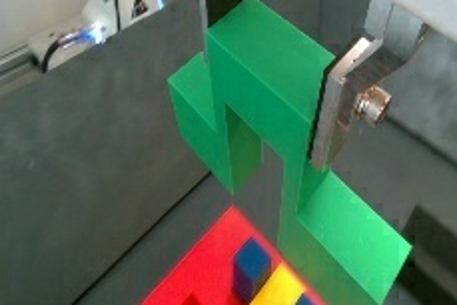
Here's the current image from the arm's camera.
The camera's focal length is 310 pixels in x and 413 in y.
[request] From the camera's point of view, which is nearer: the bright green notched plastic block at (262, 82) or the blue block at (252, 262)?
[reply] the bright green notched plastic block
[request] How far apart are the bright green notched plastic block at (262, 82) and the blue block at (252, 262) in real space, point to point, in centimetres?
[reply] 21.1 centimetres
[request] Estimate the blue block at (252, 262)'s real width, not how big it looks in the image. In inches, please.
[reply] 1.4 inches
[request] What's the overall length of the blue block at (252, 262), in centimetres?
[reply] 5.5 centimetres
